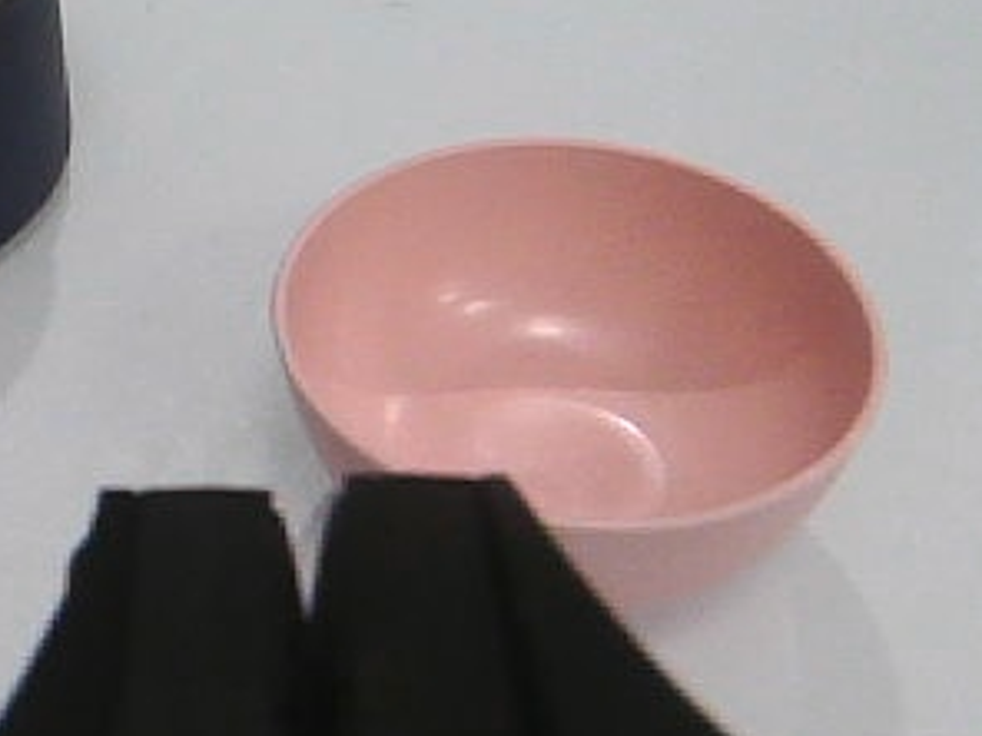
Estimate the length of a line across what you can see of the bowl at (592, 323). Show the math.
Real size ≈ 13.5 cm
Edges: (314, 221), (837, 473)
Size in the image = √((837 - 314)² + (473 - 221)²) = 581 px
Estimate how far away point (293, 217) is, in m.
0.493
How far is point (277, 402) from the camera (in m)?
0.427
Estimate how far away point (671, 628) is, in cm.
36.5
